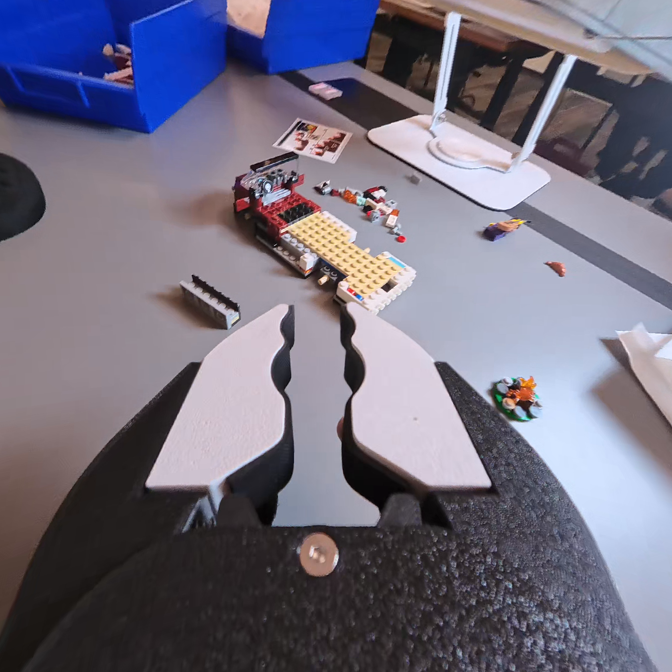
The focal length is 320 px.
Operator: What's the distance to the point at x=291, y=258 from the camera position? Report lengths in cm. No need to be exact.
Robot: 27 centimeters from the camera.
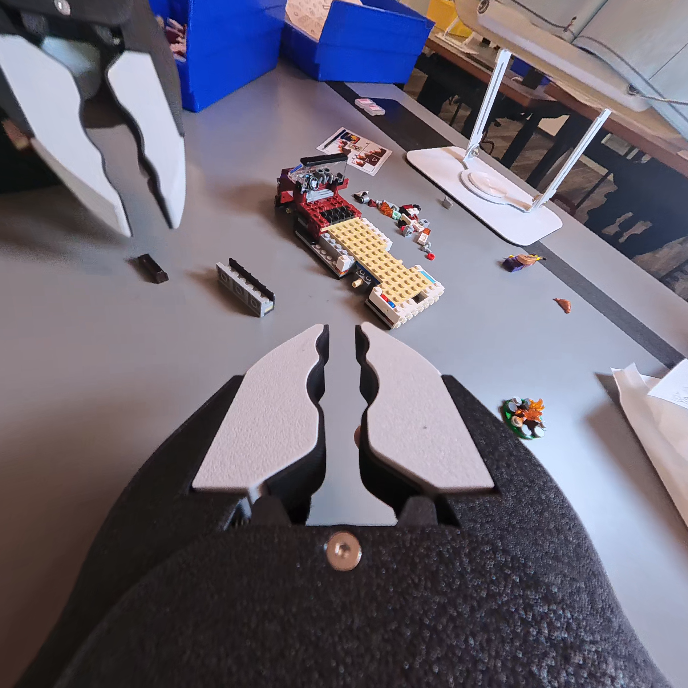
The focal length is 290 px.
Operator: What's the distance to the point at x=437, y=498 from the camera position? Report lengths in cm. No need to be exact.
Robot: 6 centimeters from the camera.
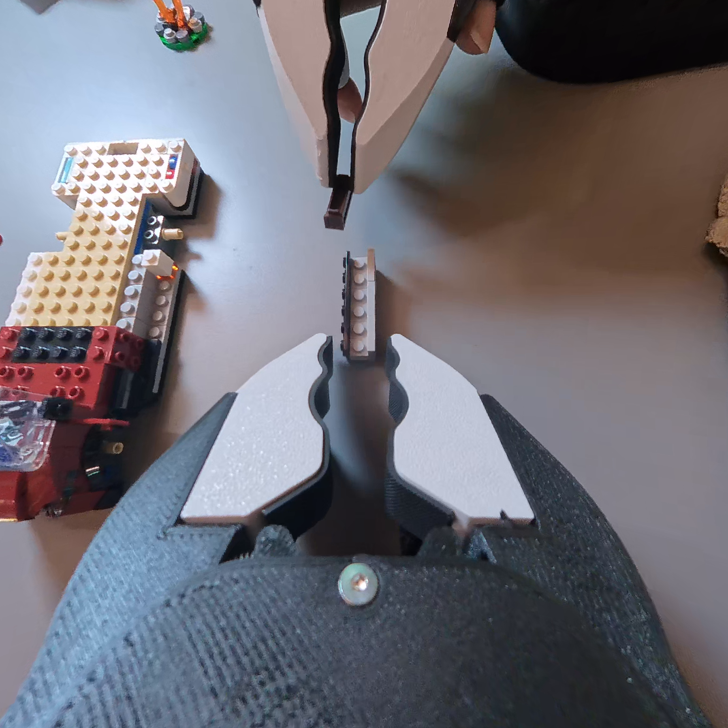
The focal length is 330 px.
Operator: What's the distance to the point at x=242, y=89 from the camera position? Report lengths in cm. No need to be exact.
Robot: 20 centimeters from the camera.
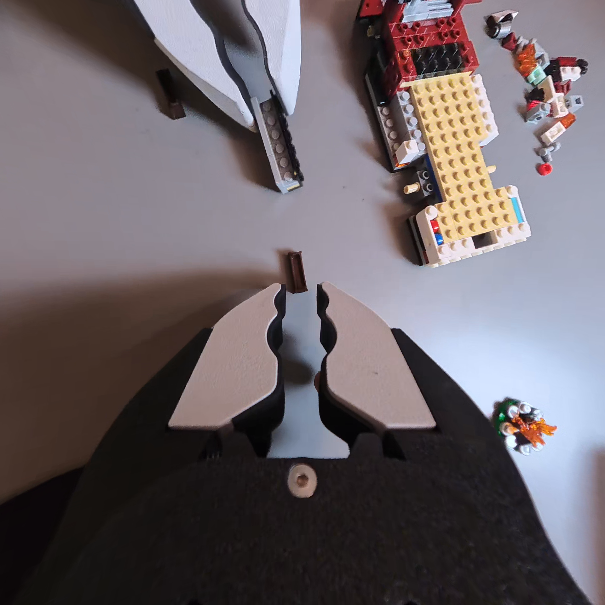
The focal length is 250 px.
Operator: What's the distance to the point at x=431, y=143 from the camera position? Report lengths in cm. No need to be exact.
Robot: 15 centimeters from the camera.
